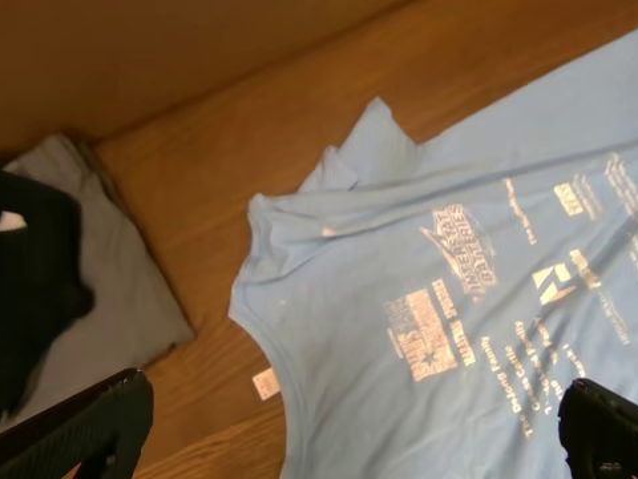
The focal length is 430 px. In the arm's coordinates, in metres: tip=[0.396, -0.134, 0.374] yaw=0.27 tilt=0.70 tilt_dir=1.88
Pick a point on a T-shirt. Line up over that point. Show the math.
T-shirt: at (509, 258)
Spot straight below the gripper: (366, 356)
Error right in the image ≈ 0.161 m
Error up in the image ≈ 0.108 m
Image right, in the arm's axes = (cos(yaw), sin(yaw)) = (cos(0.27), sin(0.27)) = (0.964, 0.267)
Image up, in the arm's axes = (-sin(yaw), cos(yaw)) = (-0.267, 0.964)
Move = error right · image right + error up · image up = 0.161 · (0.964, 0.267) + 0.108 · (-0.267, 0.964) = (0.126, 0.147) m
New position = tip + move = (0.396, -0.134) + (0.126, 0.147) = (0.522, 0.013) m
Length of the move = √(0.126² + 0.147²) = 0.194 m
Lined up already (within 0.02 m)? 0.194 ≥ 0.02, so no
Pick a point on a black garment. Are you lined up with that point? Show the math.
Black garment: at (9, 293)
Spot straight below the gripper: (366, 356)
Error right in the image ≈ -0.324 m
Error up in the image ≈ 0.052 m
Image right, in the arm's axes = (cos(yaw), sin(yaw)) = (cos(0.27), sin(0.27)) = (0.964, 0.267)
Image up, in the arm's axes = (-sin(yaw), cos(yaw)) = (-0.267, 0.964)
Move = error right · image right + error up · image up = -0.324 · (0.964, 0.267) + 0.052 · (-0.267, 0.964) = (-0.326, -0.036) m
New position = tip + move = (0.396, -0.134) + (-0.326, -0.036) = (0.070, -0.170) m
Length of the move = √((-0.326)² + (-0.036)²) = 0.328 m
Lined up (within 0.02 m)? 0.328 ≥ 0.02, so no
